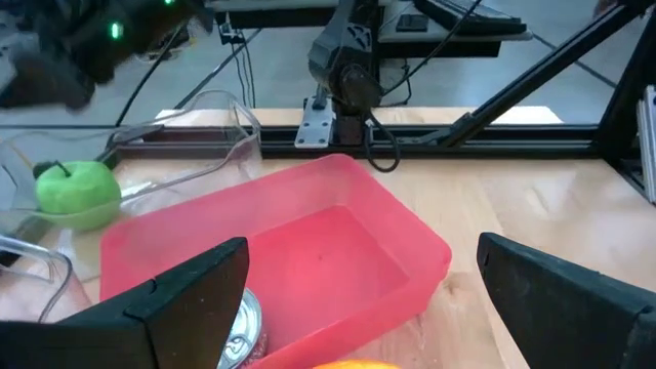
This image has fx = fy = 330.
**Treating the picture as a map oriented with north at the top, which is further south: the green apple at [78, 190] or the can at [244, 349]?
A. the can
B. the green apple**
A

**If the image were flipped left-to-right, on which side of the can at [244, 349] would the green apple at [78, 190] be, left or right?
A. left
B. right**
B

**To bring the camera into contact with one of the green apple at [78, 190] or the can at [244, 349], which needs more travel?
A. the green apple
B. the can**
A

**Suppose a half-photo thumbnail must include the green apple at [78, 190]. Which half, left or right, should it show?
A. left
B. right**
A

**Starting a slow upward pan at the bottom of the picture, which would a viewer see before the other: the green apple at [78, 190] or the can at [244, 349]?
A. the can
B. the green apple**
A

